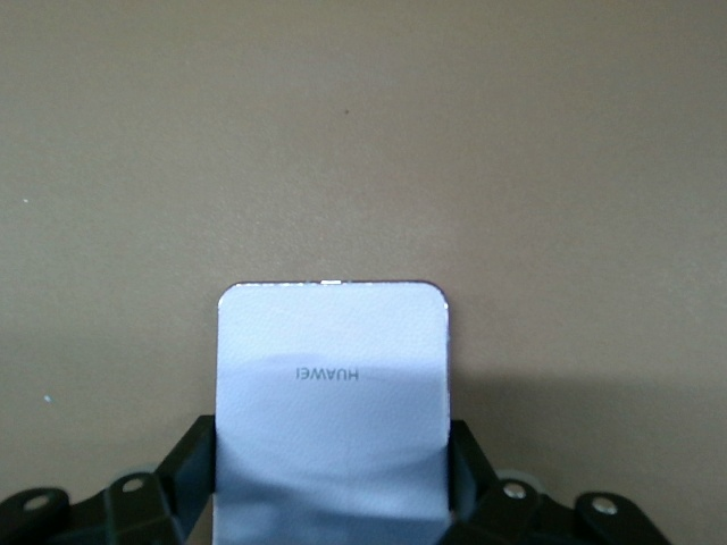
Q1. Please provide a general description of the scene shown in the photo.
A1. A pale, flat object with rounded corners, bearing the word HUAWEI upside down, sits between the black fingers of a gripper. Behind it is a plain beige-brown surface with a few tiny specks. A soft shadow falls across the lower right of the surface.

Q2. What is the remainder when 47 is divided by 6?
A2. The remainder is 5.

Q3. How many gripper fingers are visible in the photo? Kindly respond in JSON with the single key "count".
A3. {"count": 2}

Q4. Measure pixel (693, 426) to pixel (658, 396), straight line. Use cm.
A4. I get 1.4 cm.

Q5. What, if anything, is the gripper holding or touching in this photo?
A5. The gripper is holding a pale, flat rectangular object with rounded corners and a brand name on it.

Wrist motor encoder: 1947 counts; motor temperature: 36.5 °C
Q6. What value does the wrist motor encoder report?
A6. The wrist motor encoder reports 1947 counts.

